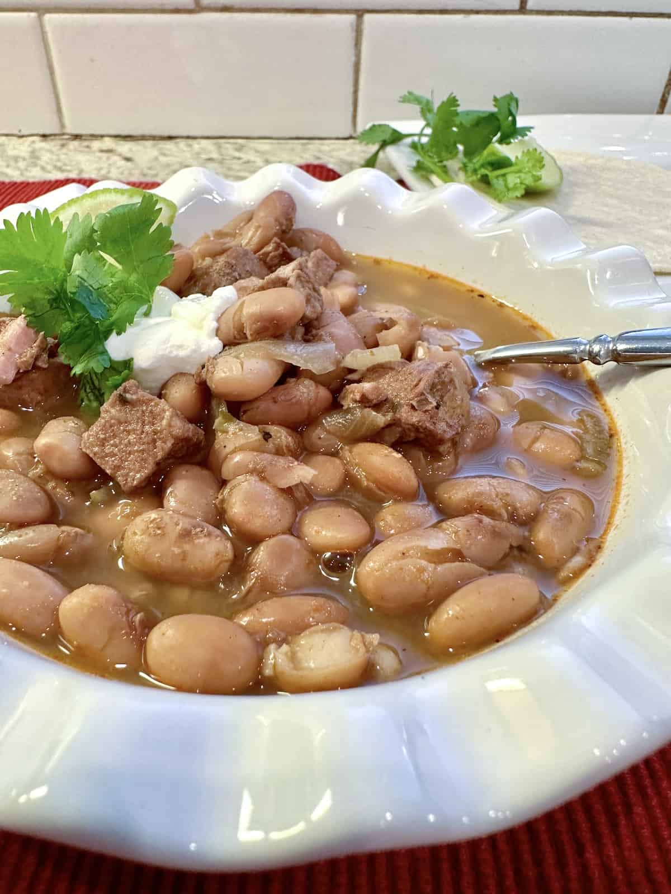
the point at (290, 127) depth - 49.2cm
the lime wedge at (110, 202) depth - 33.2cm
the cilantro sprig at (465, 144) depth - 41.9cm
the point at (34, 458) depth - 28.4cm
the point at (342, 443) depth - 29.2cm
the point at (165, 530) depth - 25.6cm
